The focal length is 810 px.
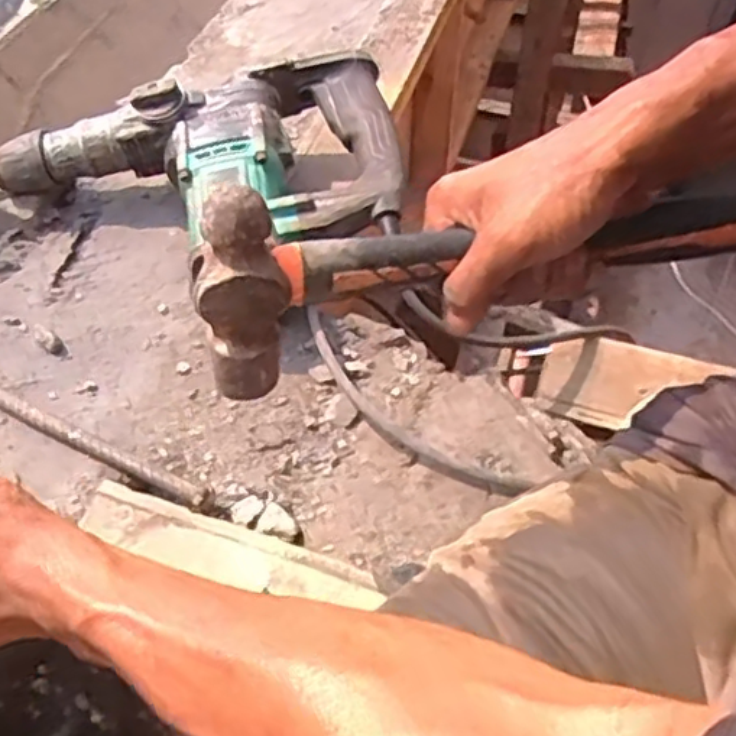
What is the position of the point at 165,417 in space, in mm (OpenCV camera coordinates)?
(-154, 37, 614)

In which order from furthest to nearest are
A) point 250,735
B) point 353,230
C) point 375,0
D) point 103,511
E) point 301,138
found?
point 375,0 → point 301,138 → point 353,230 → point 103,511 → point 250,735

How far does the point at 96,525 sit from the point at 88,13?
2.808ft

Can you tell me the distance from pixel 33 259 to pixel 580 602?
0.55 meters

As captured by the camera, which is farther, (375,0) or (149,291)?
(375,0)

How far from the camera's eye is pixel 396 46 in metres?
0.88

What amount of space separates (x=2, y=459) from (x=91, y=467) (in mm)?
72

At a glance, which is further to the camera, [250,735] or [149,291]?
[149,291]

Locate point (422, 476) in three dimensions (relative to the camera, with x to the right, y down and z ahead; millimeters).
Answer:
(36, 74, 589)

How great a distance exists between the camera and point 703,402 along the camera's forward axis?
448mm

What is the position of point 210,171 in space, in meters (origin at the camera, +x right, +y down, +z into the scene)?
(-0.128, -0.159, 0.638)

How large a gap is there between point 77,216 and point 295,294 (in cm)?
42.6

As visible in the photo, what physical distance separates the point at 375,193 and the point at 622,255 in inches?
9.76

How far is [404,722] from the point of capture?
26.7cm

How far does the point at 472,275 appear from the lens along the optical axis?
400mm

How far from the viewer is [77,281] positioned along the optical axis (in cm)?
69.4

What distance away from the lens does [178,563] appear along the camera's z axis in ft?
1.74

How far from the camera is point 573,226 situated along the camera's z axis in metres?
0.39

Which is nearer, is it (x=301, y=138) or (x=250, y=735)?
(x=250, y=735)

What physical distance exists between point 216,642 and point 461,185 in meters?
0.24

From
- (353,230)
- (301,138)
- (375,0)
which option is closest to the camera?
(353,230)

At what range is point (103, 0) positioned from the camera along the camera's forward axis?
1.12 meters

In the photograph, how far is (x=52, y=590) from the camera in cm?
34.5
